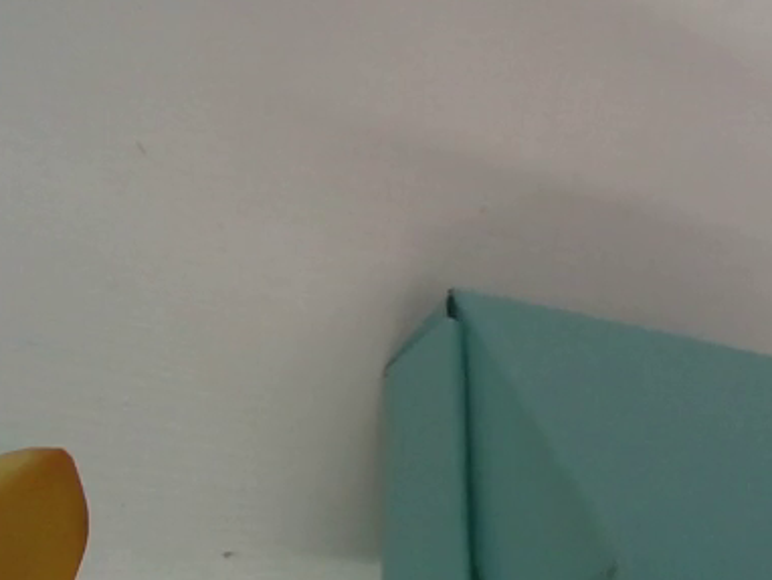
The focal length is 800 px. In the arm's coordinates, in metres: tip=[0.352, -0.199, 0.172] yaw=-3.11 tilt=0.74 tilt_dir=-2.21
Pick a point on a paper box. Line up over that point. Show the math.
Paper box: pixel (534, 433)
Going straight down, the gripper lands at: (235, 358)
Offset right in the image ~ 0.049 m
Offset up in the image ~ -0.012 m
Image right, in the arm's axes = (cos(yaw), sin(yaw)) = (cos(-3.11), sin(-3.11)) = (-1.000, -0.032)
Image up, in the arm's axes = (-sin(yaw), cos(yaw)) = (0.032, -1.000)
Move = offset right * image right + offset up * image up = 0.049 * (-1.000, -0.032) + (-0.012) * (0.032, -1.000) = (-0.049, 0.010) m
Target = tip + move = (0.352, -0.199) + (-0.049, 0.010) = (0.303, -0.189) m
Distance to move = sqrt((-0.049)**2 + 0.010**2) = 0.050 m
Lined up already (within 0.02 m)? 0.050 >= 0.02, so no
